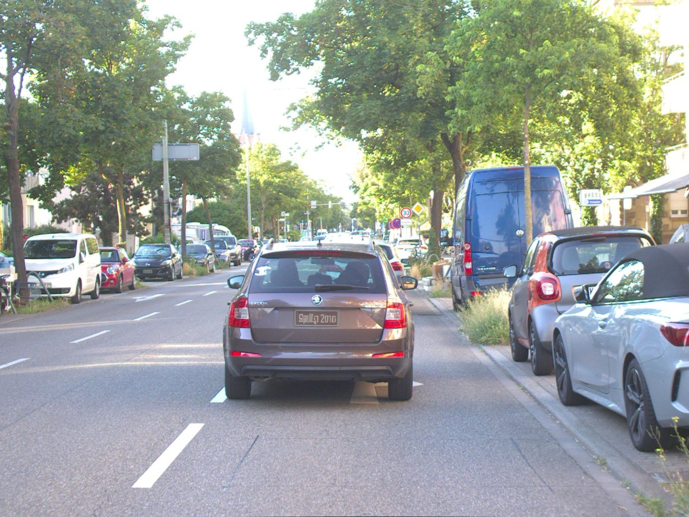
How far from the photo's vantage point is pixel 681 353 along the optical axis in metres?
9.41

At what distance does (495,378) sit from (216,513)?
8244 mm

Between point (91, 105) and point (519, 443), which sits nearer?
point (519, 443)

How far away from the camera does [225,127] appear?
217 ft

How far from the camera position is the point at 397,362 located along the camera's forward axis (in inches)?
488

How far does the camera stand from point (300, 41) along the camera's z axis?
37818mm

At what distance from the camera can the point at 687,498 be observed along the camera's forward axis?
27.8ft

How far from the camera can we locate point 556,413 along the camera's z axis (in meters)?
13.0

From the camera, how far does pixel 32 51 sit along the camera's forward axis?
3487 cm

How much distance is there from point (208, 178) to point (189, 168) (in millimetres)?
2843

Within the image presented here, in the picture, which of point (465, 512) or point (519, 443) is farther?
point (519, 443)

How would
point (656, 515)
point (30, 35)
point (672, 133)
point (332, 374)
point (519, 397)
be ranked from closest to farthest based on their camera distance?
point (656, 515) → point (332, 374) → point (519, 397) → point (30, 35) → point (672, 133)

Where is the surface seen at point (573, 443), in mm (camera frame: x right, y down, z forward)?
(1726, 1381, 11082)

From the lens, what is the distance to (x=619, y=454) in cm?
1026

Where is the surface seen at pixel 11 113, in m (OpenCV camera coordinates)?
(-7.47, -3.25, 33.23)

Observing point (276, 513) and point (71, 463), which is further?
point (71, 463)

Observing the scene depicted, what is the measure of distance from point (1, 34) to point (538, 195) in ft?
51.4

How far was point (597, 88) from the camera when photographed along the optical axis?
21476mm

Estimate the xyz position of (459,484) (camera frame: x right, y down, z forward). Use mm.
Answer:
(722, 1407, 9252)

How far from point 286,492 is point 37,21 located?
25.1 metres

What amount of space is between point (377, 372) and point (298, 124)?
43.7 meters

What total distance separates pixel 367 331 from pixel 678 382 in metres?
3.61

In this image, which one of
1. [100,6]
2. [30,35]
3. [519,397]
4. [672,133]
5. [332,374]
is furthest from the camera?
[672,133]
